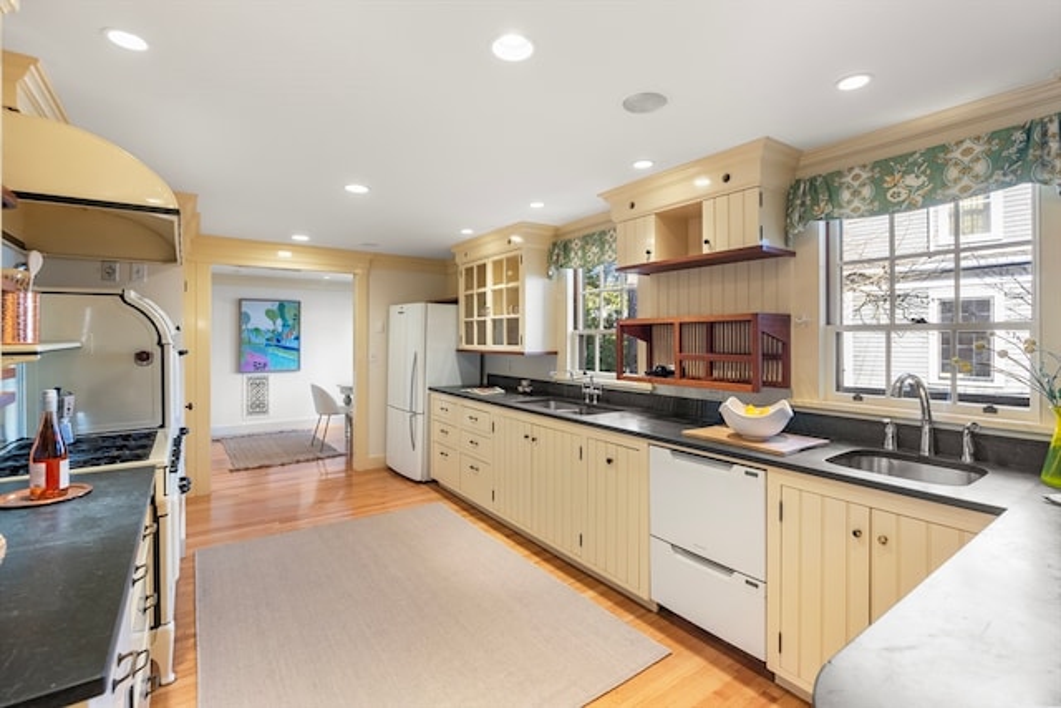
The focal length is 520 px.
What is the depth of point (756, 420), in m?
2.342
